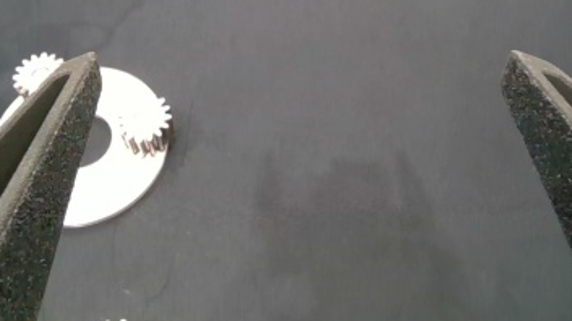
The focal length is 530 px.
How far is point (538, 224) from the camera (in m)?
0.40
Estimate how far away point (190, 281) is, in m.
0.37
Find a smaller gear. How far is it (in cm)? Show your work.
Pixel: (143, 125)
Edge pixels: (124, 142), (170, 119)
Size in pixels = sqrt((170 - 124)^2 + (142 - 119)^2) = 51 px
Real size: about 4.0 cm
Distance = focal length * real size / size in pixels = 530 * 4.0 / 51 = 41.6 cm
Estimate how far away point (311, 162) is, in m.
0.43
